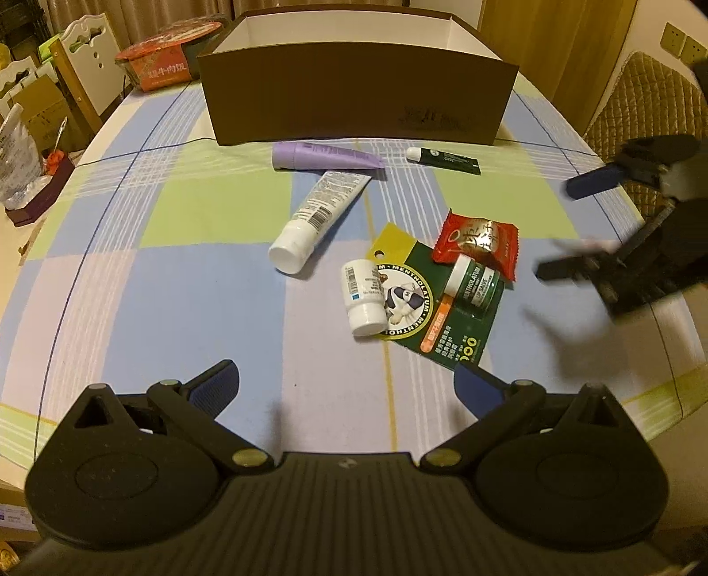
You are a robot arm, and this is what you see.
how far is the brown box near (332, 71) from the white tube near (335, 191) in real life
A rough figure will do. Answer: It comes to 13 centimetres.
is the white tube near (335, 191) thinner than 7 centimetres across Answer: yep
checking depth order, the purple tube near (288, 154) or the red snack packet near (490, 243) nearer the camera? Answer: It's the red snack packet.
Check which of the small bottle near (362, 290) and the white tube near (335, 191) is farther from the camera. Answer: The white tube is further away.
Estimate the actual length of the small bottle near (362, 290). A rough figure will do. Answer: It's 5 centimetres long.
